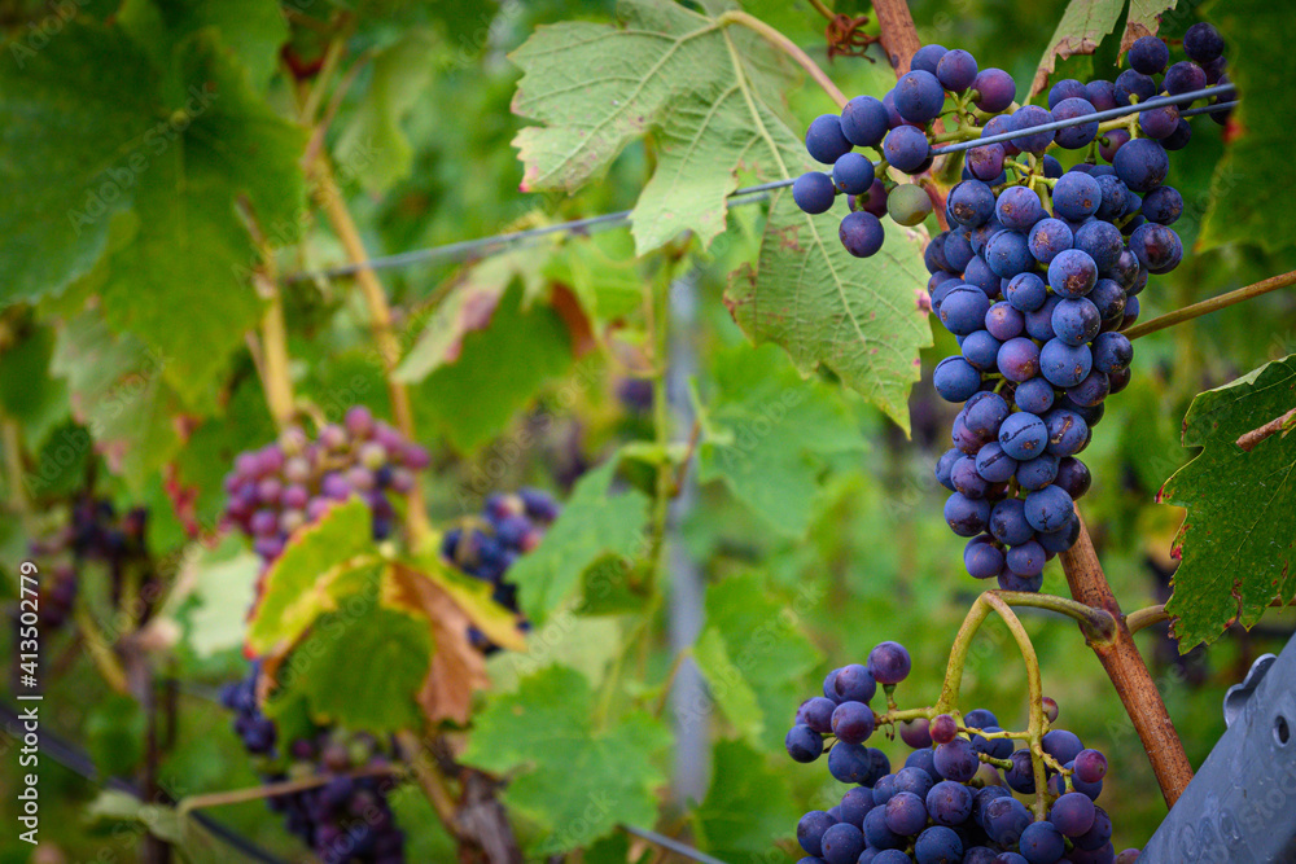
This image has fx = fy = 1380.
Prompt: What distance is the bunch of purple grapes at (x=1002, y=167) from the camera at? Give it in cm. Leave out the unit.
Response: 42.9

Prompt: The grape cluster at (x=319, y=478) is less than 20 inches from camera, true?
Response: no

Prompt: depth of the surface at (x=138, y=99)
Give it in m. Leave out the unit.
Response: 0.699

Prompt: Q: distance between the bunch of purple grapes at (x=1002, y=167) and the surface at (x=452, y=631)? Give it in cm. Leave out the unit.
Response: 39.8

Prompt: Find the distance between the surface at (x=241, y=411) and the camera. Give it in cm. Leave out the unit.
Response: 88.9

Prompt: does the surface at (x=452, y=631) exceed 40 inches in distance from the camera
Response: no

